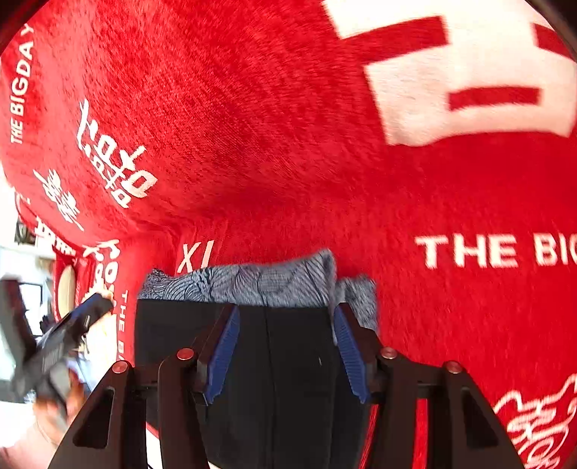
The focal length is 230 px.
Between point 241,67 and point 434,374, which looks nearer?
point 434,374

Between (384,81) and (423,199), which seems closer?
(384,81)

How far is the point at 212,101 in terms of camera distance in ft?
0.41

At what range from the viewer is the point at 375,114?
4.79 inches

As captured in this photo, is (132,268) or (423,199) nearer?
(423,199)

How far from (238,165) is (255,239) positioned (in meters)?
0.11

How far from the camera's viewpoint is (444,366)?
0.06 meters

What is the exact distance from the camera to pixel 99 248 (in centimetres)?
62.0

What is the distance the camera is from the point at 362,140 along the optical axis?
0.14m

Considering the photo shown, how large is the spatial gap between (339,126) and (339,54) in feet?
0.17

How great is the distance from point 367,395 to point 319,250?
0.563ft

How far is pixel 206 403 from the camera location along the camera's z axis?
0.196ft

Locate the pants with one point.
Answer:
[292, 370]

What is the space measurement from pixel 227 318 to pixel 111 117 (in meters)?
0.20

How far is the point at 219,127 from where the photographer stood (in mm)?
147

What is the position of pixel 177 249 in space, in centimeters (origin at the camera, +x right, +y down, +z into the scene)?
(-20.4, 2.6, 39.4)

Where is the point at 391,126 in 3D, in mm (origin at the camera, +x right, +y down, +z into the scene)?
(66, -71, 129)

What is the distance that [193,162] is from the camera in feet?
0.61
